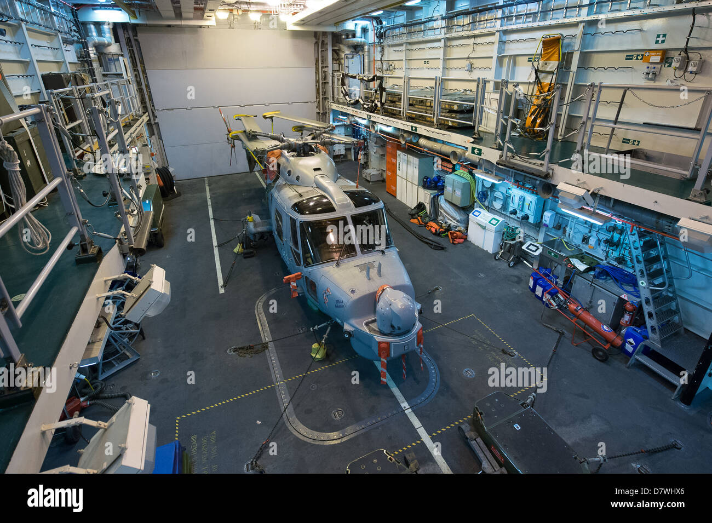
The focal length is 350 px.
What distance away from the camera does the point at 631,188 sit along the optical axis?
6355mm

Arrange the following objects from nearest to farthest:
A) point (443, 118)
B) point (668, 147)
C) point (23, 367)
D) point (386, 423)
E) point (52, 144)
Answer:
point (23, 367) < point (52, 144) < point (386, 423) < point (668, 147) < point (443, 118)

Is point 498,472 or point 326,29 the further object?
point 326,29

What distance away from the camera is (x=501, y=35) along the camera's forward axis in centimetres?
1111

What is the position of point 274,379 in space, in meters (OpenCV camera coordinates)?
(-1.59, 2.30, 6.92)

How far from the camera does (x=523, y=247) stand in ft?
32.6

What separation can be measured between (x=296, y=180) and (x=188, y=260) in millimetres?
4751

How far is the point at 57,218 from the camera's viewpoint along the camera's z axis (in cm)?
514

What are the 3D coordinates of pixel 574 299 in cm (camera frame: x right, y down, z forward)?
(511, 88, 827)

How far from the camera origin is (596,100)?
20.6 ft

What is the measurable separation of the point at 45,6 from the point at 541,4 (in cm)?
1471

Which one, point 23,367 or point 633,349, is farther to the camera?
point 633,349

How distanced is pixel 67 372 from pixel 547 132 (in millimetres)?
11457

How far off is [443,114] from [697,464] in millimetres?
10627

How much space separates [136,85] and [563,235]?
18826 mm

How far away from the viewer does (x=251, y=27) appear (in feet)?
57.8

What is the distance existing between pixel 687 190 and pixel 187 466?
30.1 feet

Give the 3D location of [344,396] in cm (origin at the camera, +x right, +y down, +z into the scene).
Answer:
(-21, 248, 654)

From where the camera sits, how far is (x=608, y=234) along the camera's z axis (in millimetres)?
8484

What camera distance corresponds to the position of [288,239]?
7.92 m

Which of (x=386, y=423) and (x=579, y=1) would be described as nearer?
(x=386, y=423)

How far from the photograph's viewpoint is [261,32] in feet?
58.9

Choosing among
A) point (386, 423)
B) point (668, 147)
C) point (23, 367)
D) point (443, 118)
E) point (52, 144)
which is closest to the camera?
point (23, 367)
